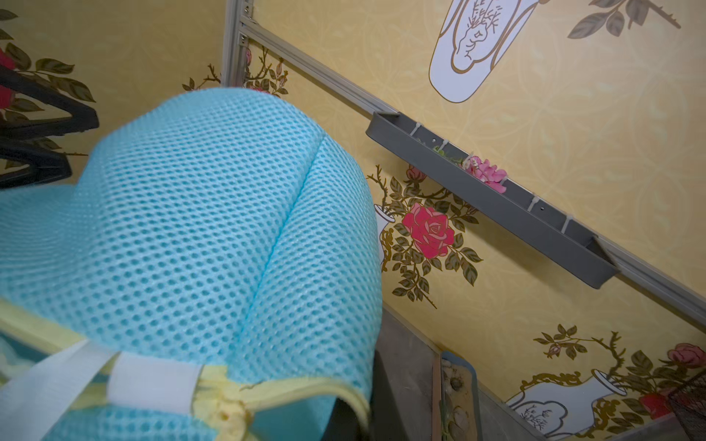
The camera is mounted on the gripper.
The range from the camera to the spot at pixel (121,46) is 49.5 cm.
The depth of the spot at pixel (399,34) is 48.8 cm.
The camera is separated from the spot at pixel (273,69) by 65.0 cm.
